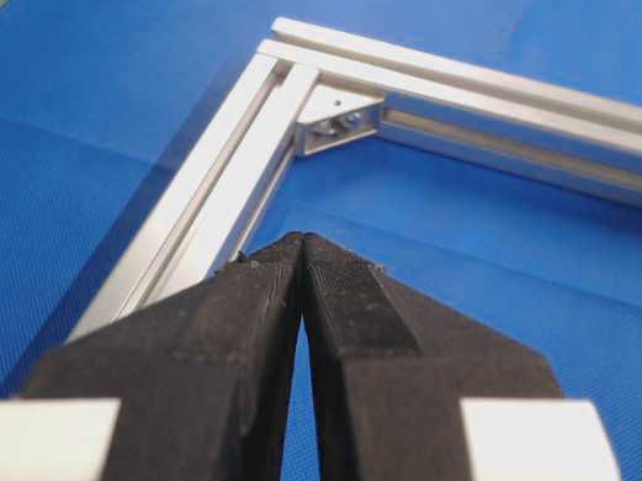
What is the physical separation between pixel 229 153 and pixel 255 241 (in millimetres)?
30

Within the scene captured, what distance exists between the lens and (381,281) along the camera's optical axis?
11.2 cm

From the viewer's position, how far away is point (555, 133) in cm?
27.2

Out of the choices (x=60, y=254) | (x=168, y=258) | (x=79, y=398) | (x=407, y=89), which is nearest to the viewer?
(x=79, y=398)

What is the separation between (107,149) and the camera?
27.8cm

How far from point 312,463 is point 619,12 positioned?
10.69 inches

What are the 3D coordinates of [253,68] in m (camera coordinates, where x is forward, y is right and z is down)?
(0.270, -0.023, -0.059)

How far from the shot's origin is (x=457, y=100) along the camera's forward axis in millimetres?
274

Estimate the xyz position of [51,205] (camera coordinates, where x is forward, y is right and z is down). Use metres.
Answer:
(0.259, -0.090, -0.012)

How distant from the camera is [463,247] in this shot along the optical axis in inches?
10.37

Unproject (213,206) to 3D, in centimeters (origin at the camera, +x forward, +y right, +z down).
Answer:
(22.8, -3.1, -1.0)

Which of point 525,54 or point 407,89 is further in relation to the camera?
point 525,54

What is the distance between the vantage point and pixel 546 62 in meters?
0.337

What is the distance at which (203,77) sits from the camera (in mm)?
310

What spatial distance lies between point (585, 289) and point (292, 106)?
113mm

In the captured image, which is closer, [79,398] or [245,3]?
[79,398]

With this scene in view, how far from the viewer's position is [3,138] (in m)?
0.277

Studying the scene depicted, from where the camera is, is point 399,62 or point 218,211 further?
point 399,62

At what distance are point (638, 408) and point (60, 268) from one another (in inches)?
6.97

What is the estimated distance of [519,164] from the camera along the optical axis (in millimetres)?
285

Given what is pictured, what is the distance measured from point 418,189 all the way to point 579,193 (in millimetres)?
59

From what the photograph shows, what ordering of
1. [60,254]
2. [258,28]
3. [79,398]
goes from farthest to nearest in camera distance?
[258,28]
[60,254]
[79,398]
